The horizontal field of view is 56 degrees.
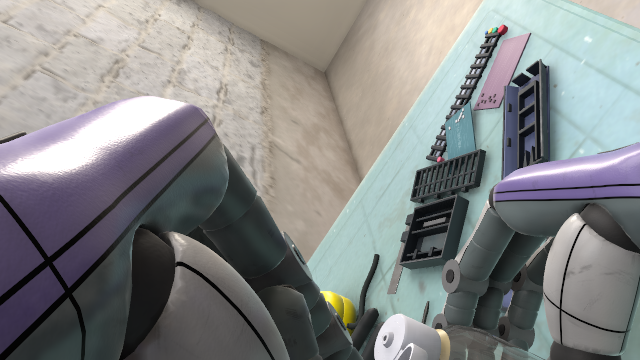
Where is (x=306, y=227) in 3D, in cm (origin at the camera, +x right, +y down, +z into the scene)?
(-4.6, 16.1, 201.6)

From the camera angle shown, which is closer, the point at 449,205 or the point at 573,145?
the point at 573,145

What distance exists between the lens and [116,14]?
9.283 ft

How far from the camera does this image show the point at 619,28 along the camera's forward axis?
39.3 centimetres

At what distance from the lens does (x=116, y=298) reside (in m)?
0.07

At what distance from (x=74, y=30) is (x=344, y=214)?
2.10m

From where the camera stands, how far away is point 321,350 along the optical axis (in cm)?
16.6

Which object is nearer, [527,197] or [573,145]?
[527,197]

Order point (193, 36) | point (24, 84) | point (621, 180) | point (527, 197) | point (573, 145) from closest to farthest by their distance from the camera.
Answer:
point (621, 180)
point (527, 197)
point (573, 145)
point (24, 84)
point (193, 36)

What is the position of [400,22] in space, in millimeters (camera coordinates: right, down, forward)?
(426, -833, 3156)

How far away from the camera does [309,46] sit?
13.425 feet

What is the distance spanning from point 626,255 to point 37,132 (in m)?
0.17

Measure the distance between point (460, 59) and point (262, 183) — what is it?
1595 millimetres

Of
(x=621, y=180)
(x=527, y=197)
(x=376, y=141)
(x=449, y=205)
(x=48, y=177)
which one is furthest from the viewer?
(x=376, y=141)

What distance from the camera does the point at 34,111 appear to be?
5.644 feet

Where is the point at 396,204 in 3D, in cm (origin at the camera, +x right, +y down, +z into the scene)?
(7.3, 2.4, 57.3)

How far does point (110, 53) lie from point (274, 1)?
69.68 inches

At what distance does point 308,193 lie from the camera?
2.27m

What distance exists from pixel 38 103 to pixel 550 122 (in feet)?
5.53

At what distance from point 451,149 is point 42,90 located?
166.8 cm

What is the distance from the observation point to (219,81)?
282.3 centimetres

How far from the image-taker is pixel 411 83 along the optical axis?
265.0 centimetres

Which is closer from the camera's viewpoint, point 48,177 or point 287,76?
point 48,177
